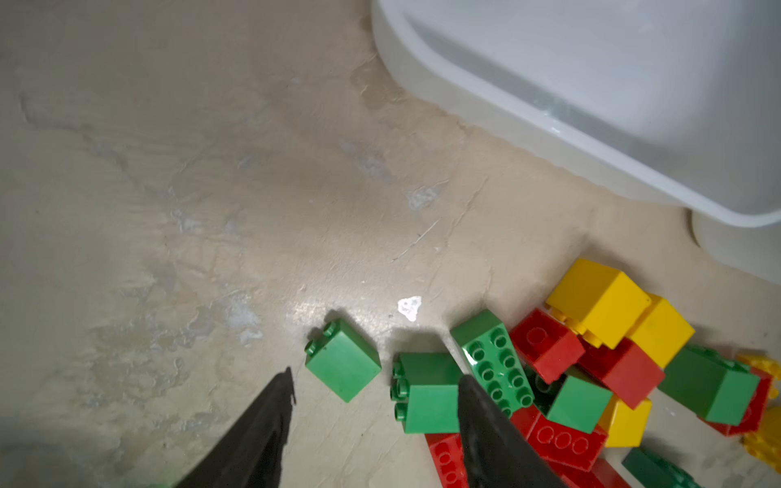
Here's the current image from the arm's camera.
Query: Put a dot at the midpoint of the yellow brick seen at (600, 302) and the long green brick seen at (427, 373): is the yellow brick seen at (600, 302) to the dot's left or right?
1: right
2: left
Result: 1
Query: Which side edge of the image is the long green brick seen at (427, 373) not nearer to than the yellow brick seen at (600, 302), left or right?
1: right
2: left
Result: 1
